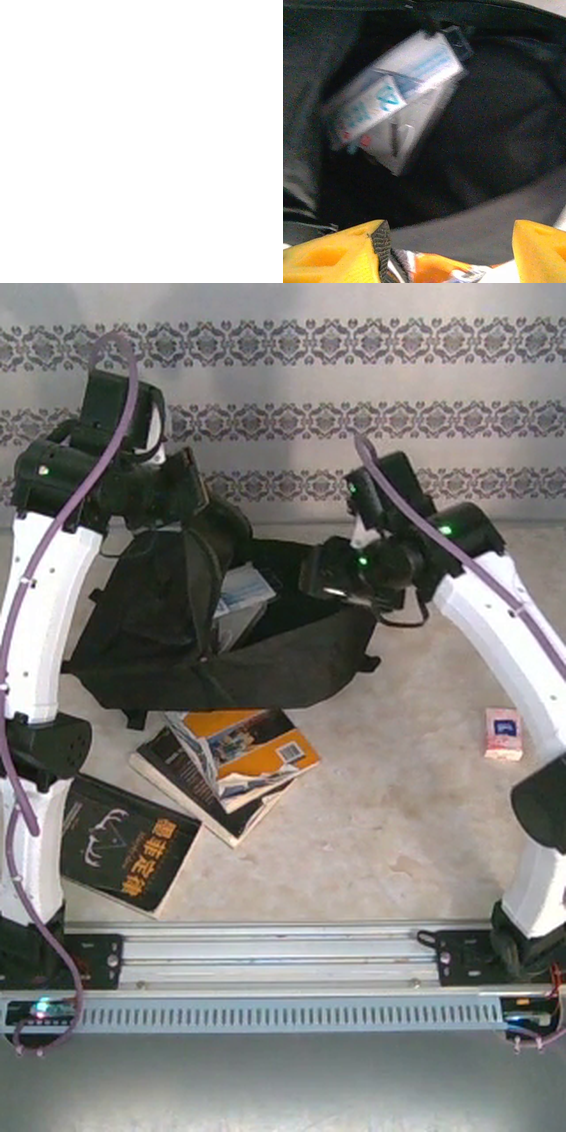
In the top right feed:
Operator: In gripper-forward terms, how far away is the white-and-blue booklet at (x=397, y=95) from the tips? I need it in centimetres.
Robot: 26.3 centimetres
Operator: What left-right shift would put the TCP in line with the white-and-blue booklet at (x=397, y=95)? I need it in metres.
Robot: 0.075 metres left
